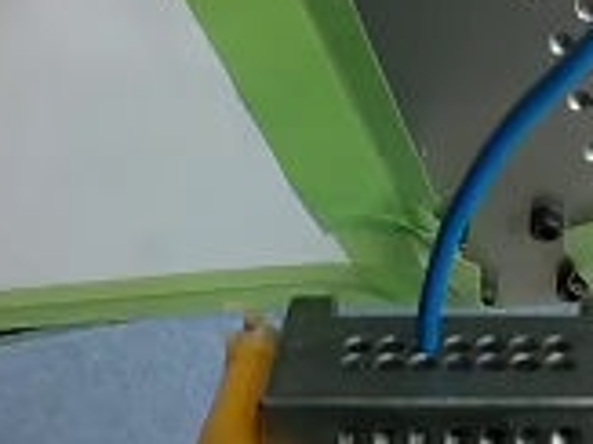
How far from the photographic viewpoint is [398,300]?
377mm

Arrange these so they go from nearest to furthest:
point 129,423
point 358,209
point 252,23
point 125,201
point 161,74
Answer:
point 252,23 < point 161,74 < point 358,209 < point 125,201 < point 129,423

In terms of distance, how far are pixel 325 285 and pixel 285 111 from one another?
3.48 inches

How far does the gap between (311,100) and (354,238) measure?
0.06m

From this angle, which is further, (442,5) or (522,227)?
(522,227)

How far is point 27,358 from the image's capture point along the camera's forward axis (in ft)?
1.50

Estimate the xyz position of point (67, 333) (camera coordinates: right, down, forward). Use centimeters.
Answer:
(-8.9, 4.3, 44.5)

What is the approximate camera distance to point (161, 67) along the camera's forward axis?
1.026 ft

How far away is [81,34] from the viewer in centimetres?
31.2

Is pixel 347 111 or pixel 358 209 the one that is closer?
pixel 347 111

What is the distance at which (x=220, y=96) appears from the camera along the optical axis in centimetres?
31.7

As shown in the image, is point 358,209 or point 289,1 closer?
point 289,1

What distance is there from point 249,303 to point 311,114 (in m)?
0.11

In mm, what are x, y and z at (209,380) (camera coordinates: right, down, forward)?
(-34, 63, 442)

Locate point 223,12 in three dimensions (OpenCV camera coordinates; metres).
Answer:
(-0.019, -0.055, 0.290)

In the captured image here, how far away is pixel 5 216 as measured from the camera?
39.2 centimetres

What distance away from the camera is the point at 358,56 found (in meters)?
0.29

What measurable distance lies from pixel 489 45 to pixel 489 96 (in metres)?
0.02

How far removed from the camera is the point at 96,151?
0.35m

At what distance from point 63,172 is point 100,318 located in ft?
0.28

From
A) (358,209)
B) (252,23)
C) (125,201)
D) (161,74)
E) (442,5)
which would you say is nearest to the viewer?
(442,5)

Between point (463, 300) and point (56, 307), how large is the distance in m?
0.16

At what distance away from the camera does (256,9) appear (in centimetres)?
28.6
